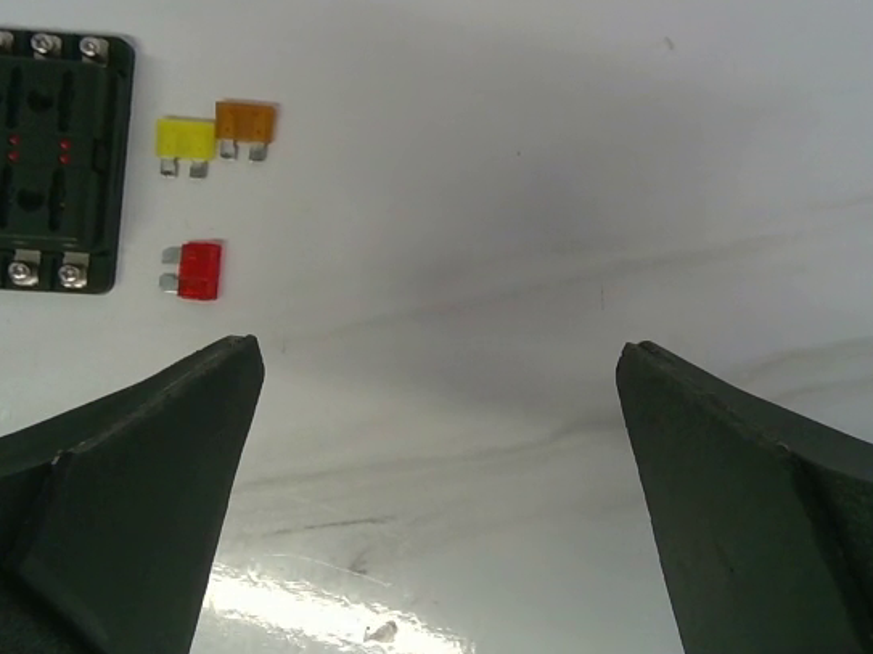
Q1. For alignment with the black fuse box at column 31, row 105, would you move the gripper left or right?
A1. Left.

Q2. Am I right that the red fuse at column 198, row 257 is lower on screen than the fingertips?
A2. No.

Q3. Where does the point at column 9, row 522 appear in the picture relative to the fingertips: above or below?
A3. Below.

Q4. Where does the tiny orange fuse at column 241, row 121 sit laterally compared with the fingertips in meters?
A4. 0.064 m left.

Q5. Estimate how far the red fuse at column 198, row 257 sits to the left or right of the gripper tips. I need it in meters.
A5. 0.077 m left.

